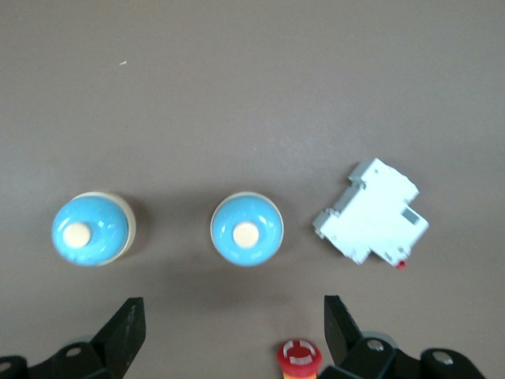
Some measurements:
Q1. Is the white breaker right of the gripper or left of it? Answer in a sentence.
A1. In the photo, the white breaker is found to the right of the gripper.

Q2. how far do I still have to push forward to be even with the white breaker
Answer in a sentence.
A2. The fingertips would draw even with the white breaker after a forward move of 0.076 m.

